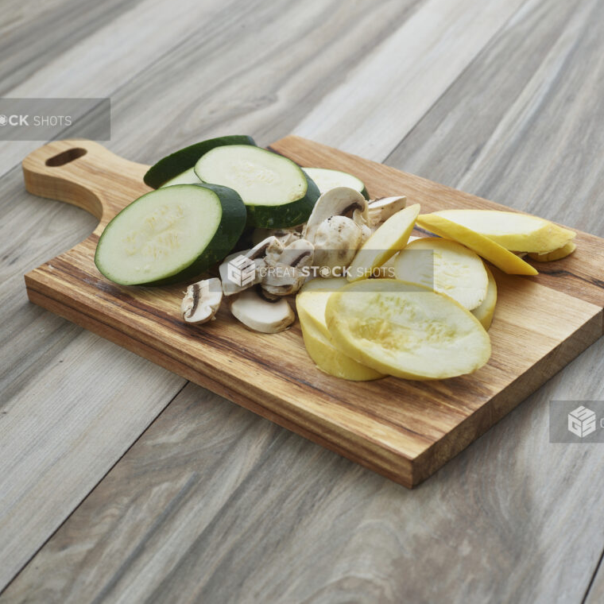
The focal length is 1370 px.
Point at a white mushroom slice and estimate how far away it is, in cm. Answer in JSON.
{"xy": [262, 312], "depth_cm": 75.1}
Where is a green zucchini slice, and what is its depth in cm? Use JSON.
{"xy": [170, 235], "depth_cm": 78.1}
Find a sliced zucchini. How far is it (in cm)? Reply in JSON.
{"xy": [406, 329], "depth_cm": 70.7}
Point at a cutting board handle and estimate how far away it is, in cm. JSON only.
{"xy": [83, 176], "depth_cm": 91.0}
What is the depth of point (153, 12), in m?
1.236
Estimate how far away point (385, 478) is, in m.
0.682
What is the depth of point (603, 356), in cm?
74.7
